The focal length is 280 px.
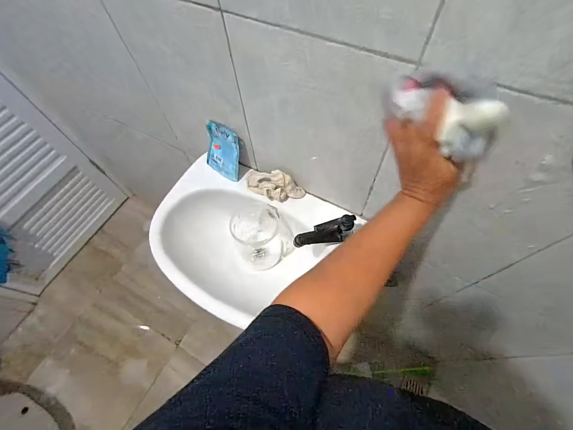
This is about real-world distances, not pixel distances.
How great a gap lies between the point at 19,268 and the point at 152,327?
0.586m

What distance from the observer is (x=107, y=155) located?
4.528ft

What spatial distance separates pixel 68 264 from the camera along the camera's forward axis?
1.379m

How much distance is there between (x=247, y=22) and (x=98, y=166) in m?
1.298

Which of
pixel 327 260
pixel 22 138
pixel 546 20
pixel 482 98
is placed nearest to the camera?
pixel 546 20

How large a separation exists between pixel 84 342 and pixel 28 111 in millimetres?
993

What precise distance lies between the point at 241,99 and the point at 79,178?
1.186 m

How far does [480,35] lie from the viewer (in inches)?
9.36

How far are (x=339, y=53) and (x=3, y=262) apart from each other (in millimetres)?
1439

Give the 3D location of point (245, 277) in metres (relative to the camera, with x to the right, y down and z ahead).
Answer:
(-0.090, 0.137, 0.626)

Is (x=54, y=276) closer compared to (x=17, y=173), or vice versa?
(x=17, y=173)

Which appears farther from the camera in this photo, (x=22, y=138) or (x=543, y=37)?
(x=22, y=138)

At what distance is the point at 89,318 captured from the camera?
4.280 feet

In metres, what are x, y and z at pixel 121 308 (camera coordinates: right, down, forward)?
(-0.752, 0.425, 1.296)

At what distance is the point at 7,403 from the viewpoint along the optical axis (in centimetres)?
114.3

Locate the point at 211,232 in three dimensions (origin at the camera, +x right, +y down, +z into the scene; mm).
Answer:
(-163, 38, 620)

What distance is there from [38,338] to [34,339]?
0.014 m

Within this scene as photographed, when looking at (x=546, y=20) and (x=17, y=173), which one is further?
(x=17, y=173)

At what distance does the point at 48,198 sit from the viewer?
1.183 meters

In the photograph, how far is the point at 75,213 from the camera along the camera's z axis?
1.332 meters

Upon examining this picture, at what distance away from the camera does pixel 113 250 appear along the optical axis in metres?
1.546

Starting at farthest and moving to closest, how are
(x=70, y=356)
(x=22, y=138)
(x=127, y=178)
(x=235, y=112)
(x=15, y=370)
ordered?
(x=127, y=178)
(x=70, y=356)
(x=15, y=370)
(x=22, y=138)
(x=235, y=112)

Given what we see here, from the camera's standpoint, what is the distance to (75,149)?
121.3cm
